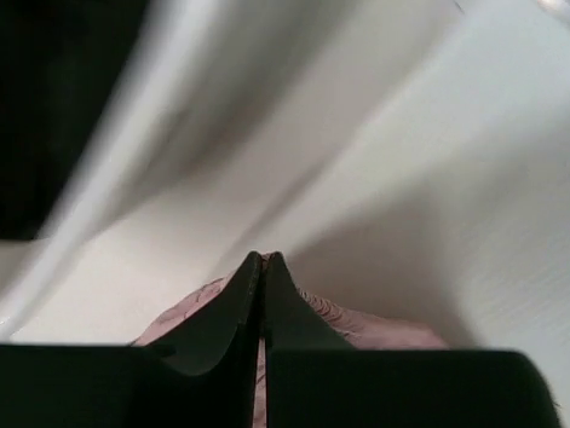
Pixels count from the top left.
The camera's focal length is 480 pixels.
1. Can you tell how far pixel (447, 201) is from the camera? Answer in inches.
Approx. 9.6 inches
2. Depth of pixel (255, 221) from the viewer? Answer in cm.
Approx. 29.1 centimeters
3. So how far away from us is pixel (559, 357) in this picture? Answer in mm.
Approx. 249 millimeters
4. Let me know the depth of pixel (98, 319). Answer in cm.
Approx. 37.7 centimeters
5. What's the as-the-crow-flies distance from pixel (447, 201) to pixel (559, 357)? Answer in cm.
Approx. 10.3 centimeters
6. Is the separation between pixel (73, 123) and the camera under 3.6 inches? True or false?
False
